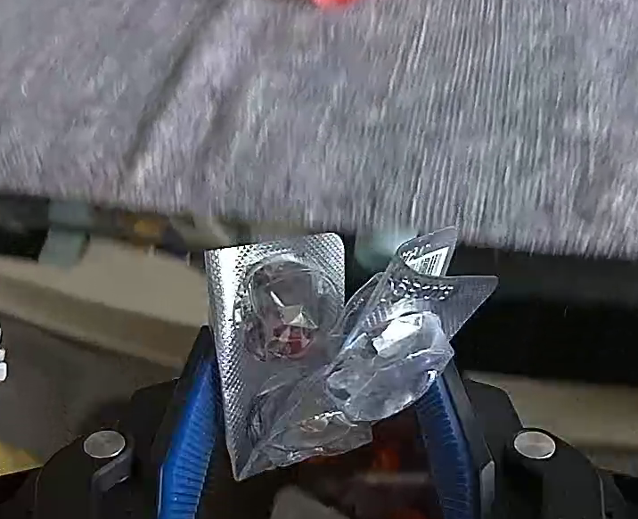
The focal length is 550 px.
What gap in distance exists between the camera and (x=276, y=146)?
22.6 centimetres

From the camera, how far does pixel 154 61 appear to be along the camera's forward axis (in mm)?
285

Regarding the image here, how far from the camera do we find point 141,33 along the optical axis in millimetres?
306

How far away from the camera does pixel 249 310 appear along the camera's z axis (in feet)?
0.355

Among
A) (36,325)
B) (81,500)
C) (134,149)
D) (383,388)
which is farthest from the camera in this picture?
(36,325)

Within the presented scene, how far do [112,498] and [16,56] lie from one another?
15.24 inches

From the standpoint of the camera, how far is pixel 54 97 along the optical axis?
0.298 meters

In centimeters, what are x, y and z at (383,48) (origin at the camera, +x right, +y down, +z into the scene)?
(3.0, -9.7, 24.0)

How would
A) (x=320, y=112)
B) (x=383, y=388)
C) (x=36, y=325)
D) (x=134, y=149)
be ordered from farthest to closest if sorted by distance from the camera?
(x=36, y=325)
(x=134, y=149)
(x=320, y=112)
(x=383, y=388)

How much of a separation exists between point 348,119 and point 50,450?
607mm

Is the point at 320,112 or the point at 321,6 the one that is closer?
the point at 320,112

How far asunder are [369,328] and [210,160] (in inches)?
6.02

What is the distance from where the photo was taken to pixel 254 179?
0.723ft

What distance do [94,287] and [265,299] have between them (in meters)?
0.362

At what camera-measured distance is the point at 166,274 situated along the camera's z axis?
413 mm

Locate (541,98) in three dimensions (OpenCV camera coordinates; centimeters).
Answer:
(9.1, -6.4, 20.3)

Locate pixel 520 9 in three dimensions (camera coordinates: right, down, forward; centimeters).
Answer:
(9.8, -11.8, 23.0)

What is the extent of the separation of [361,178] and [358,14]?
0.346ft

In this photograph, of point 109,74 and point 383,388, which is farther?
point 109,74

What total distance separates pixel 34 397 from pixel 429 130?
2.175ft

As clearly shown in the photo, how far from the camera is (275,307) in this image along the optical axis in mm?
108

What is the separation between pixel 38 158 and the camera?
272 mm

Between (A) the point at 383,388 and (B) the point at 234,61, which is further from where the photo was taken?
(B) the point at 234,61
